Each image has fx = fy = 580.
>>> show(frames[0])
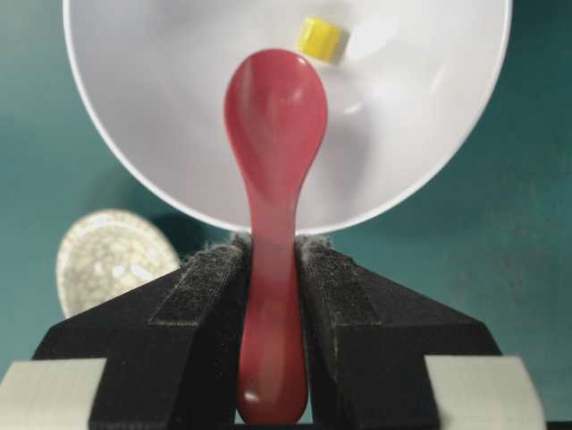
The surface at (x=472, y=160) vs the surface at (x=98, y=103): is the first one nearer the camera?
no
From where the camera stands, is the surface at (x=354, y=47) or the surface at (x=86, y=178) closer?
Going with the surface at (x=354, y=47).
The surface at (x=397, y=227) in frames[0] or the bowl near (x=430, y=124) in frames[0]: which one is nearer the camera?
The nearer one is the bowl near (x=430, y=124) in frames[0].
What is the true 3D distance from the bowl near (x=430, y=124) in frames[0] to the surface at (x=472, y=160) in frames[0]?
approx 5 cm
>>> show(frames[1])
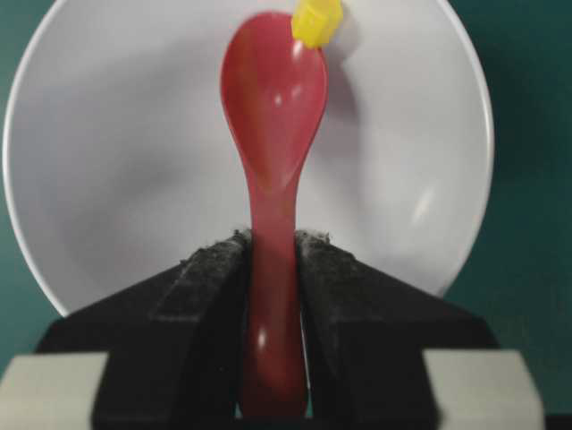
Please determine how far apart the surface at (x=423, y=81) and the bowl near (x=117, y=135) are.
Around 12 cm.
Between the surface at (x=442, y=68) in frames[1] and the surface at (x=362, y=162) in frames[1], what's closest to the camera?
The surface at (x=442, y=68) in frames[1] is nearer the lens.
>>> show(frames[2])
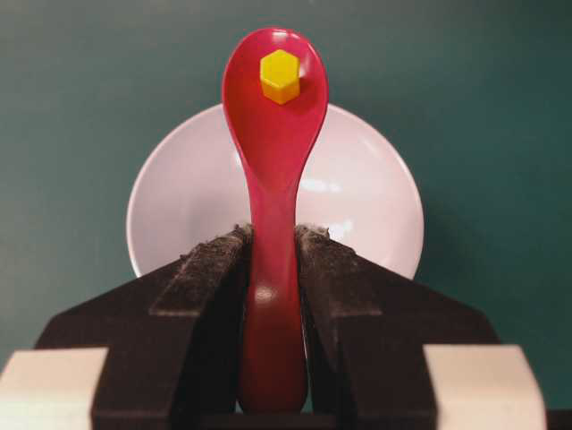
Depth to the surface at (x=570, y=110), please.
Somewhere near 43 cm.
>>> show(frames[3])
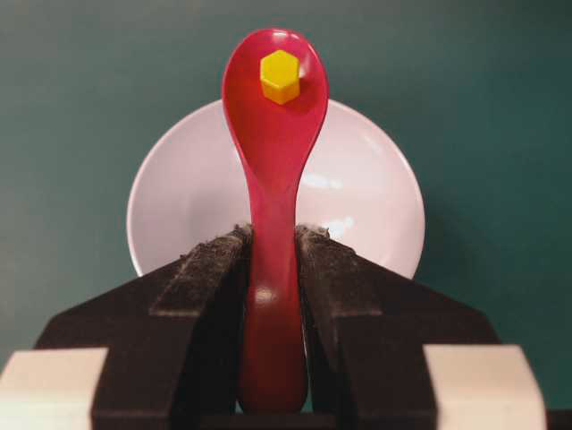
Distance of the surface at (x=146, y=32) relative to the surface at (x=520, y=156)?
They're about 30 cm apart.
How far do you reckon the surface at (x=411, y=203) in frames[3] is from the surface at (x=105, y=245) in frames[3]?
Roughly 19 cm in a straight line.
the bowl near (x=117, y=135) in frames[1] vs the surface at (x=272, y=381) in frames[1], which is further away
The bowl near (x=117, y=135) in frames[1], by depth.
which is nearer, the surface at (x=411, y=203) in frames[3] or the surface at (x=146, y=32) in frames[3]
The surface at (x=411, y=203) in frames[3].
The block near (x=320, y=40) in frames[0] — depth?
Close to 24 cm.
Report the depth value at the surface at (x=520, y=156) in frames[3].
41 cm, roughly.
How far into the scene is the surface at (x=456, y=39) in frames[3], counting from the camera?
The camera is 46 cm from the surface at (x=456, y=39) in frames[3].
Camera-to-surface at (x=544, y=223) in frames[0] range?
The depth is 26 cm.
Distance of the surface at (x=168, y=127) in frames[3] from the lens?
It's roughly 41 cm from the lens.
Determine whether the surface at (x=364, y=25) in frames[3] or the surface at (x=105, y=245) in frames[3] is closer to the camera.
The nearer one is the surface at (x=105, y=245) in frames[3].
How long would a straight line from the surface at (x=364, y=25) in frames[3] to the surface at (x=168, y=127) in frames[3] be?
Just about 18 cm.
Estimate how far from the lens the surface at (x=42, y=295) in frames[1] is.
25 cm from the camera.
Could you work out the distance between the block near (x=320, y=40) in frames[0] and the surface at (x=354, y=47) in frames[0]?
It comes to 2 cm.
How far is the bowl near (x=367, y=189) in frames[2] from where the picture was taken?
Somewhere near 35 cm.
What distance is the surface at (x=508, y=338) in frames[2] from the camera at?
The camera is 35 cm from the surface at (x=508, y=338) in frames[2].
